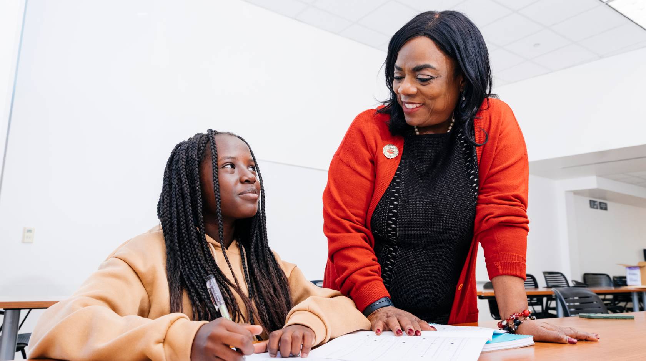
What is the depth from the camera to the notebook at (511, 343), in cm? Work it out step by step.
Edge pixels: (482, 348), (534, 341)
Actual span across the line of sight ~ 8.4 cm
Span in the image = sqrt((534 - 482)**2 + (348 - 341)**2) = 52 px
Focal length ~ 470 px
Depth = focal length * actual span / span in the image = 470 * 8.4 / 52 = 75.9 cm
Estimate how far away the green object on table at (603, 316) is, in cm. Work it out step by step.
Edge pixels: (578, 316), (634, 316)
Actual span across the line of sight ~ 15.5 cm
Span in the image = 634 - 578 = 56 px
Depth = focal length * actual span / span in the image = 470 * 15.5 / 56 = 130.1 cm
